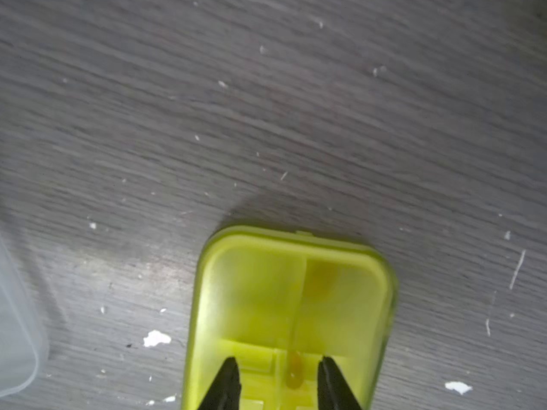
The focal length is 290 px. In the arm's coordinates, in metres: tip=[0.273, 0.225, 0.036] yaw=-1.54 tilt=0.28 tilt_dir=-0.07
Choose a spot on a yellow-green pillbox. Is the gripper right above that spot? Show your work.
Yellow-green pillbox: at (288, 302)
Spot straight below the gripper: (288, 349)
Offset right in the image: about 0.001 m
Offset up in the image: about 0.017 m
Image right, in the arm's axes = (cos(yaw), sin(yaw)) = (cos(-1.54), sin(-1.54)) = (0.031, -1.000)
Image up, in the arm's axes = (-sin(yaw), cos(yaw)) = (1.000, 0.031)
Move = offset right * image right + offset up * image up = 0.001 * (0.031, -1.000) + 0.017 * (1.000, 0.031) = (0.017, 0.000) m
Goal = tip + move = (0.273, 0.225) + (0.017, 0.000) = (0.290, 0.225) m
Length of the move = sqrt(0.017^2 + 0.000^2) = 0.017 m
Lined up (within 0.02 m)? 0.017 < 0.02, so yes
